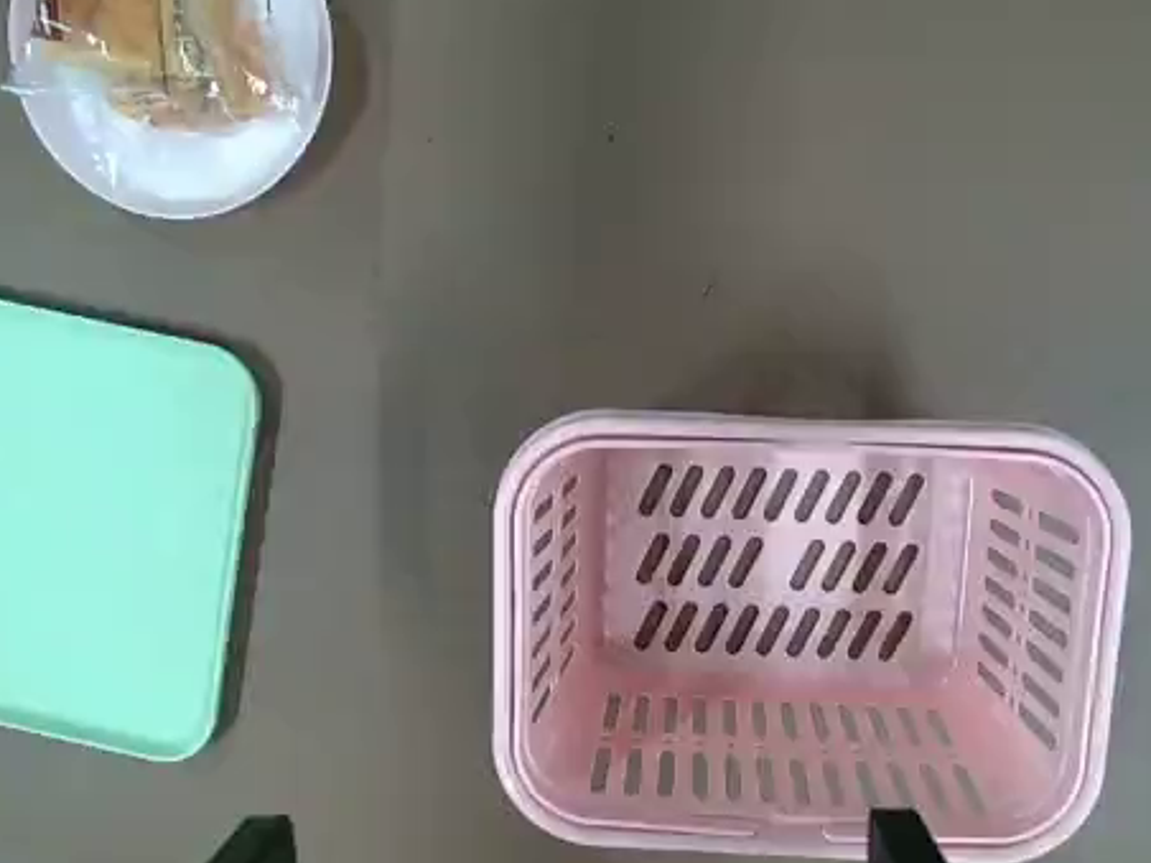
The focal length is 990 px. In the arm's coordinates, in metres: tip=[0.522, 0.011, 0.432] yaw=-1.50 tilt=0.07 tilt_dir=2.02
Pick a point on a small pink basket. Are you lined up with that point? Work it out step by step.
Small pink basket: at (775, 632)
Spot straight below the gripper: (677, 463)
Gap right in the image ≈ 0.058 m
Gap up in the image ≈ -0.102 m
Image right, in the arm's axes = (cos(yaw), sin(yaw)) = (cos(-1.50), sin(-1.50)) = (0.071, -0.997)
Image up, in the arm's axes = (-sin(yaw), cos(yaw)) = (0.997, 0.071)
Move = gap right × image right + gap up × image up = 0.058 × (0.071, -0.997) + (-0.102) × (0.997, 0.071) = (-0.098, -0.065) m
Goal = tip + move = (0.522, 0.011) + (-0.098, -0.065) = (0.424, -0.054) m
Length of the move = √((-0.098)² + (-0.065)²) = 0.118 m
Lined up (within 0.02 m)? 0.118 ≥ 0.02, so no
